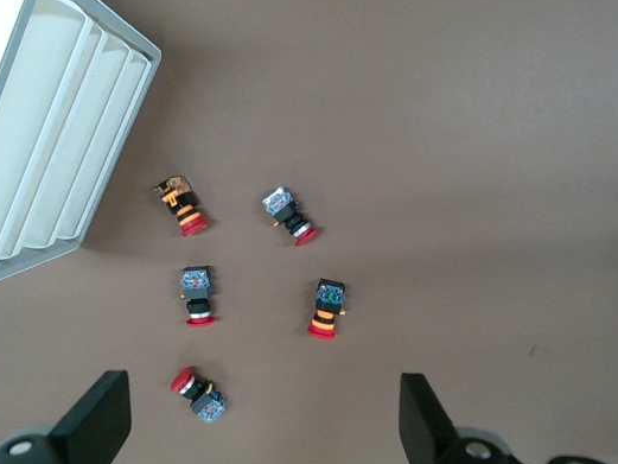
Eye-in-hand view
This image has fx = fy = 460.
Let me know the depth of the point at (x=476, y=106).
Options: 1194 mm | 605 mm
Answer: 605 mm
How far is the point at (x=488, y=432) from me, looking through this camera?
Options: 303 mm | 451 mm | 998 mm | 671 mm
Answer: 671 mm
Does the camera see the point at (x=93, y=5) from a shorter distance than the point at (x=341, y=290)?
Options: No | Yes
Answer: Yes
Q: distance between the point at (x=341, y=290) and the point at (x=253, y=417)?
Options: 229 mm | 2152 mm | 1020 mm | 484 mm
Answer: 229 mm
